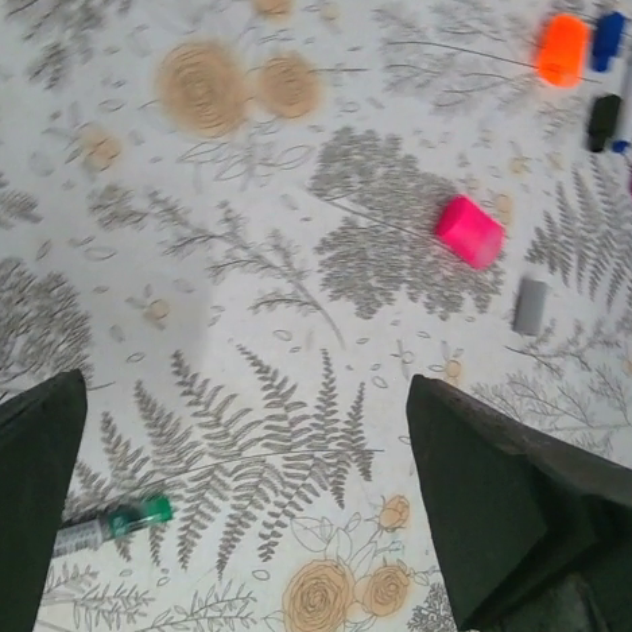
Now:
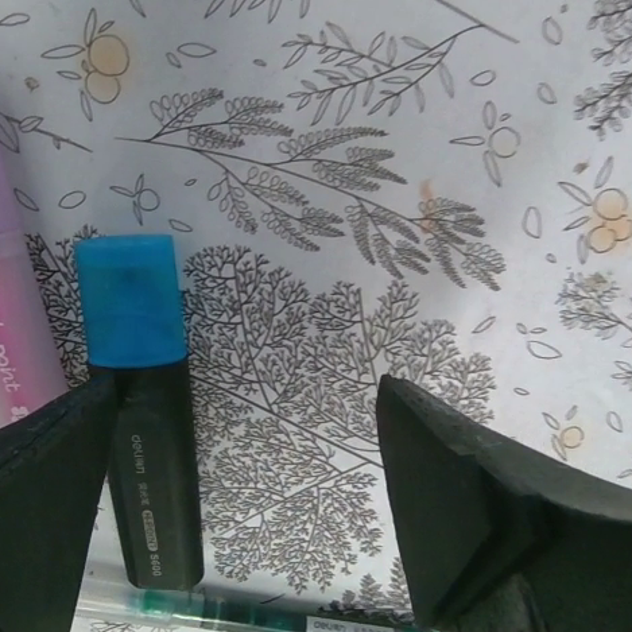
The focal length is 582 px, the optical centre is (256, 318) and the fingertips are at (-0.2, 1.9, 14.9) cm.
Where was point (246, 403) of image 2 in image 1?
out of view
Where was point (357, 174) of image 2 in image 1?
out of view
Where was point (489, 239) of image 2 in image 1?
[13, 185]
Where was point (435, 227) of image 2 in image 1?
out of view
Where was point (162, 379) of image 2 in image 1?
out of view
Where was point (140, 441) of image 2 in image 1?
out of view
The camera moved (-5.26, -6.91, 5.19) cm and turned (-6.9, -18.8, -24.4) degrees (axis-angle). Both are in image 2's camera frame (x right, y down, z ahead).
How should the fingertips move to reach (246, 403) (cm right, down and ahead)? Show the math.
Match in image 1: out of view, so can't triangulate
Depth: about 17.2 cm
Right of the camera = (x - centre x) * depth / focal length = (246 - 256) * 17.2 / 582 = -0.3 cm
Down from the camera = (y - centre y) * depth / focal length = (403 - 318) * 17.2 / 582 = 2.5 cm
From the fingertips = (right, down, depth) - fingertips = (-0.3, 2.5, 17.2) - (-0.2, 1.9, 14.9) = (-0.1, 0.6, 2.3) cm
Would closing now pinch that exact spot? no
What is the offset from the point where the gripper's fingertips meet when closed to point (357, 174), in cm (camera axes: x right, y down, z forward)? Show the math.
Match in image 1: out of view, so can't triangulate
Depth: about 15.7 cm
Right of the camera = (x - centre x) * depth / focal length = (357 - 256) * 15.7 / 582 = 2.7 cm
Down from the camera = (y - centre y) * depth / focal length = (174 - 318) * 15.7 / 582 = -3.9 cm
From the fingertips = (right, down, depth) - fingertips = (2.7, -3.9, 15.7) - (-0.2, 1.9, 14.9) = (2.9, -5.8, 0.8) cm
Would closing now pinch that exact spot? no
